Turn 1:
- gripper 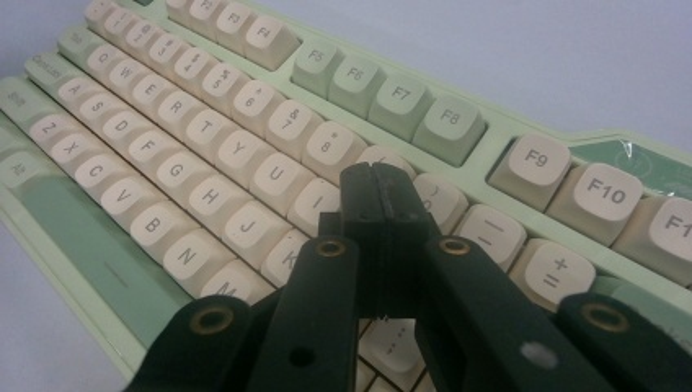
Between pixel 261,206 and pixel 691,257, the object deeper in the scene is pixel 261,206.
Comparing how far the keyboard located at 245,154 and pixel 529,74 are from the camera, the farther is pixel 529,74.
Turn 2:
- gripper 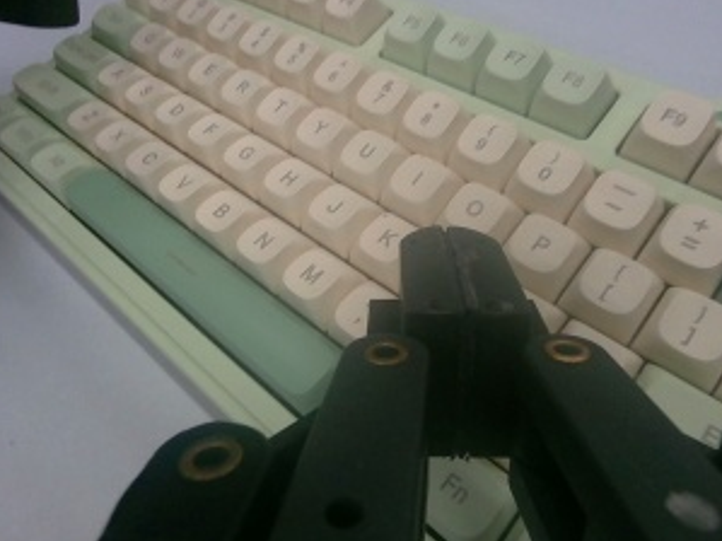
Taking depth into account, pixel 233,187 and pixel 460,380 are 11 cm apart.
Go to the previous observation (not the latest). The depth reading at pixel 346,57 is 13 cm.
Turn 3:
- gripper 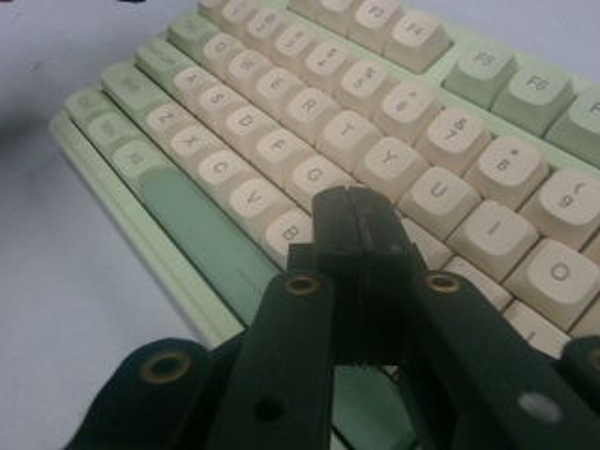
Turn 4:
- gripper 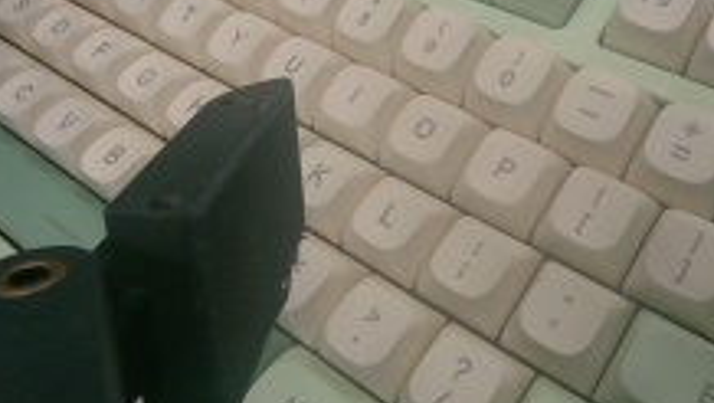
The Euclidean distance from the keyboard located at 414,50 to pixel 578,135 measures 4 cm.
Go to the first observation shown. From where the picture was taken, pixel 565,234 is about 10 cm away.
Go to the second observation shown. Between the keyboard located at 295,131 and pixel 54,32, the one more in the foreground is the keyboard located at 295,131.
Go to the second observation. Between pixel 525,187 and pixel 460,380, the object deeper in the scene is pixel 525,187.
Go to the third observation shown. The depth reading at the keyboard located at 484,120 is 13 cm.
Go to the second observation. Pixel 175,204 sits 16 cm from the camera.
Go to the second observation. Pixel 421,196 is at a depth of 14 cm.
